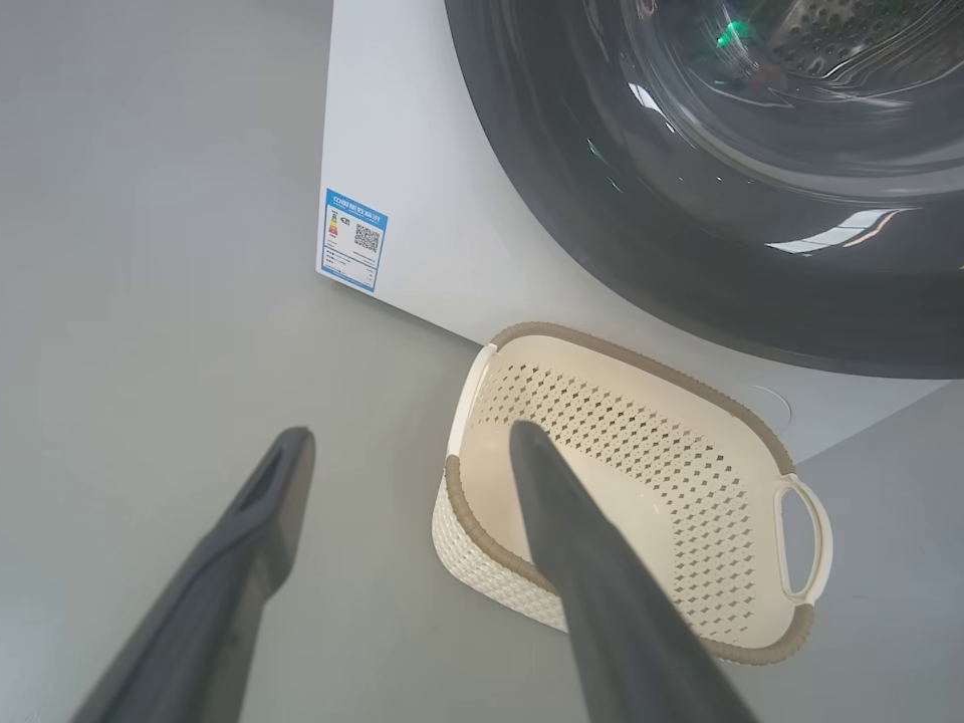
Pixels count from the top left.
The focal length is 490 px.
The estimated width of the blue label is 6.4 centimetres.
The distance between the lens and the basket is 43.9 centimetres.
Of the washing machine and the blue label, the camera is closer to the washing machine.
